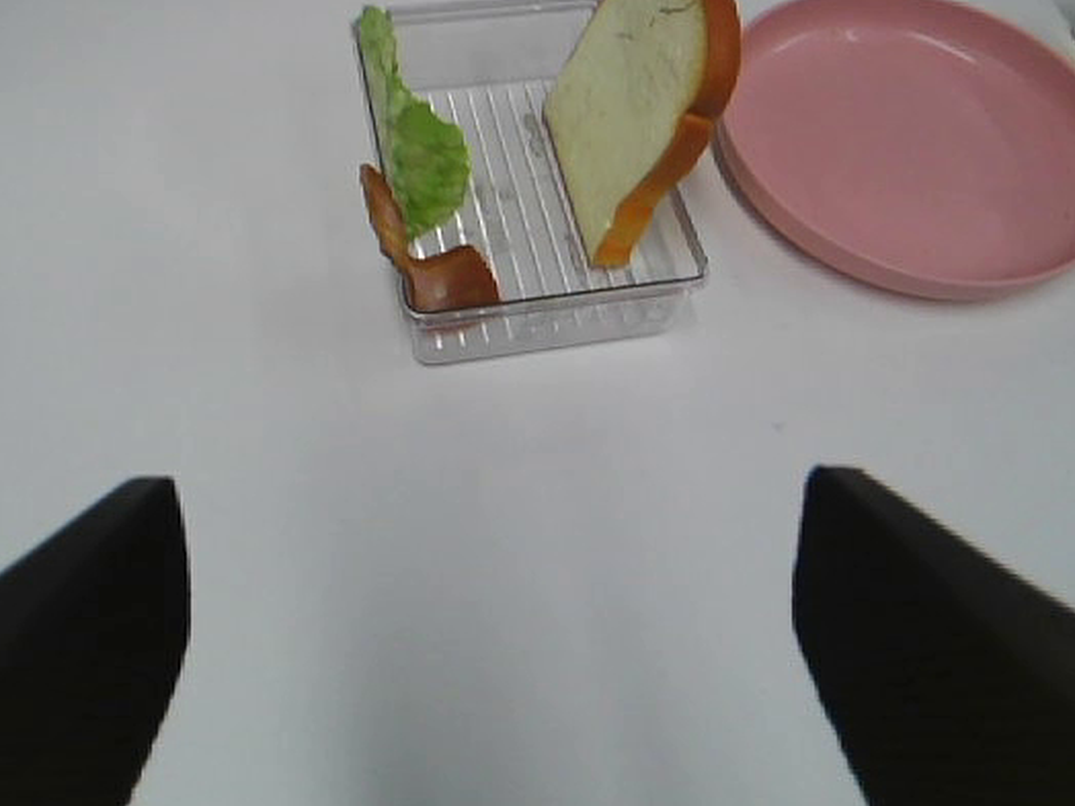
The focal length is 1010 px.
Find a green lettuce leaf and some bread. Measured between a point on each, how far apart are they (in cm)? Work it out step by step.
Green lettuce leaf: at (425, 152), depth ≈ 51.5 cm
Bread: at (645, 85), depth ≈ 44.1 cm
Gap in the image plane ≈ 10.2 cm
Depth gap = 51.5 − 44.1 = 7.4 cm
Straight-line distance = √(gap in the image plane² + depth gap²) = √(10.2² + 7.4²) = 12.6 cm
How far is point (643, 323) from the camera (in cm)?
45.8
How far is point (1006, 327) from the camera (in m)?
0.488
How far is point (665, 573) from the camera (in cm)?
40.4
